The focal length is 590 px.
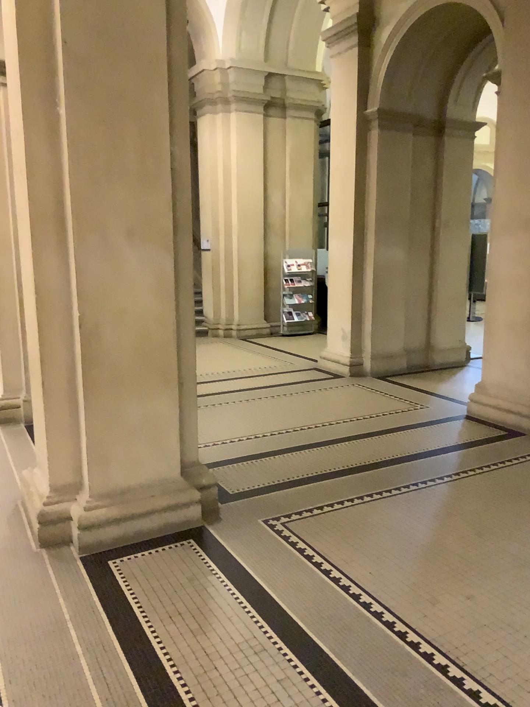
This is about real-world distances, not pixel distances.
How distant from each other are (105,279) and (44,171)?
661 millimetres

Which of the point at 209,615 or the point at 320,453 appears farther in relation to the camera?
the point at 320,453

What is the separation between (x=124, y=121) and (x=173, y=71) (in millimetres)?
407

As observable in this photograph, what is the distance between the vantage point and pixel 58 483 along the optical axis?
3.36 meters

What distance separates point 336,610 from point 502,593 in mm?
806

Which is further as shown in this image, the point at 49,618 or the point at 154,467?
the point at 154,467

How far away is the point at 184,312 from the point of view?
3477 mm

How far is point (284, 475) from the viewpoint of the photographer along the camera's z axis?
421 centimetres

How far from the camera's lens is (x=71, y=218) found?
10.3 feet

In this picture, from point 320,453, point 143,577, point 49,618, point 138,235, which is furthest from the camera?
point 320,453

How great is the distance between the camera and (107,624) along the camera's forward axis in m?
2.56

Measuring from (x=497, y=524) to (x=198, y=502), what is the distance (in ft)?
5.78

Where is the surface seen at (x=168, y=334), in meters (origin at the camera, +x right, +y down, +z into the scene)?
(-0.55, -0.07, 3.37)

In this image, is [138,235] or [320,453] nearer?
[138,235]

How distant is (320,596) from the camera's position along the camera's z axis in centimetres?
275

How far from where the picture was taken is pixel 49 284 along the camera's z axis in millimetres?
3264

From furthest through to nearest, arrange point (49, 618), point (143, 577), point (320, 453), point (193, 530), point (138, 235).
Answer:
point (320, 453)
point (193, 530)
point (138, 235)
point (143, 577)
point (49, 618)

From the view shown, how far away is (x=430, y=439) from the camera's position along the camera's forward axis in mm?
4887

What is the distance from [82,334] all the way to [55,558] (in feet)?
3.96

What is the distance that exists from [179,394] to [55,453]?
2.53 ft

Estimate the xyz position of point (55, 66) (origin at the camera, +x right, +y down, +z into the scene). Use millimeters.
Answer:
(-1065, -1426, 2992)

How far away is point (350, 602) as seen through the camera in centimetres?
270

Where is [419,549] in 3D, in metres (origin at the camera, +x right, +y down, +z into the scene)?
(0.84, 1.10, 3.15)
